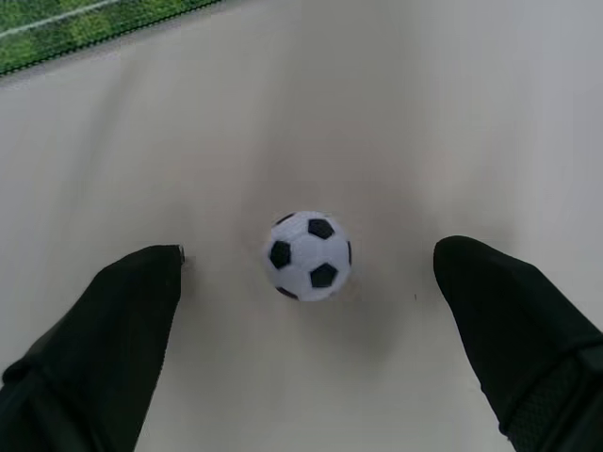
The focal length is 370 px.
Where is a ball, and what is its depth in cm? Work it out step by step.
Location: (308, 254)
Opposite edges: (262, 256), (351, 256)
Apparent span = 351 - 262 = 89 px
Actual span ≈ 2.3 cm
Distance from the camera = focal length · actual span / apparent span = 370 · 2.3 / 89 = 9.6 cm
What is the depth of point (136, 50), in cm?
11.8
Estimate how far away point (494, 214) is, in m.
0.109
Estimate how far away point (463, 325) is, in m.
0.083
